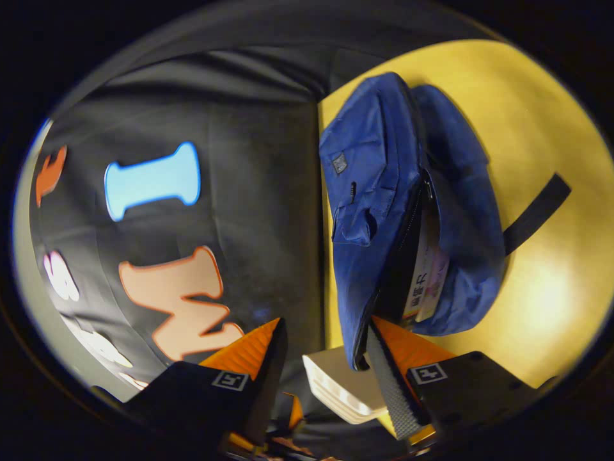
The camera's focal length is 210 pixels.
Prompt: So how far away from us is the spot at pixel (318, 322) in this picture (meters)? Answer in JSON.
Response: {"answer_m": 0.689}

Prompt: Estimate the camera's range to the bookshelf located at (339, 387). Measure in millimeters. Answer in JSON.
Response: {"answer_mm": 293}

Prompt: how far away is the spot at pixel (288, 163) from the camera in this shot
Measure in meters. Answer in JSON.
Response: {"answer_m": 0.533}

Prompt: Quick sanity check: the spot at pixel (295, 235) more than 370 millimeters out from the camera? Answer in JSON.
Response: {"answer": true}

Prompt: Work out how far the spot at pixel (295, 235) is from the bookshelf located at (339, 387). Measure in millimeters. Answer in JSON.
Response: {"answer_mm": 452}

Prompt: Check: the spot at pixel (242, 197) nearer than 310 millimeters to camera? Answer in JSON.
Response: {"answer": false}

